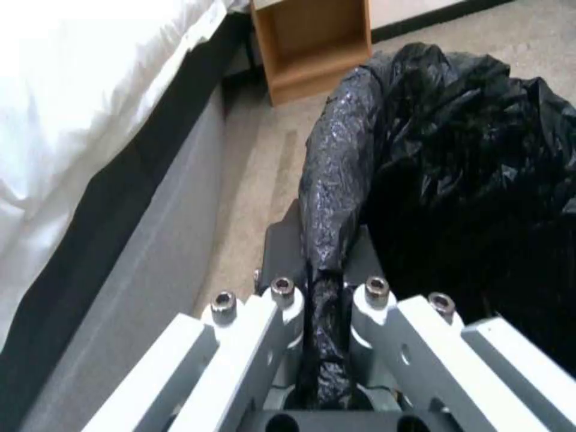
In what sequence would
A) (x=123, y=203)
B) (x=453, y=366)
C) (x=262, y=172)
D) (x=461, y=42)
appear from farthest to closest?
(x=461, y=42) > (x=262, y=172) > (x=123, y=203) > (x=453, y=366)

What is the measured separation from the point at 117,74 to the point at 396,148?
1.316 ft

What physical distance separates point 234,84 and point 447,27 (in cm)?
97.3

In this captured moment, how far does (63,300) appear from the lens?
0.358 meters

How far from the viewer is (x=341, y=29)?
1.255m

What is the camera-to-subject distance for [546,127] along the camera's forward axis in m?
0.172

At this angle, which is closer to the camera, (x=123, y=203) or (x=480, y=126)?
(x=480, y=126)

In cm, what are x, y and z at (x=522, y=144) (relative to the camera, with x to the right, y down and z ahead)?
(14.2, -3.3, 17.4)

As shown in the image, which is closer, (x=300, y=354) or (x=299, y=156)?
(x=300, y=354)

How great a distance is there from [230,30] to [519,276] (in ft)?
3.483

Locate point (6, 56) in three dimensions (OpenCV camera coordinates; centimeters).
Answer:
(-27.5, -11.7, 28.2)

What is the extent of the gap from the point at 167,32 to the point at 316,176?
0.542 meters

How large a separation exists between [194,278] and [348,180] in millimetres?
558

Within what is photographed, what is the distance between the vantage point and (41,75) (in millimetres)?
310

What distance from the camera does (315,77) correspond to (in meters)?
1.102

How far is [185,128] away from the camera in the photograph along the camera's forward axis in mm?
685

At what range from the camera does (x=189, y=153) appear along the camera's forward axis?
26.05 inches

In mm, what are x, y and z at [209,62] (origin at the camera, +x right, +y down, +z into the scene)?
(-230, -334, 838)

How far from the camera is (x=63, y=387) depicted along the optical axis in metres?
0.341

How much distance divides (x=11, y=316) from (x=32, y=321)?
2.02 inches

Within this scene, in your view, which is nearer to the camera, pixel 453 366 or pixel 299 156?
pixel 453 366

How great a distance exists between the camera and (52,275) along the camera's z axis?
345mm

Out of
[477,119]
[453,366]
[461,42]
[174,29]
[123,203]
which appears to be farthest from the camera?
[461,42]
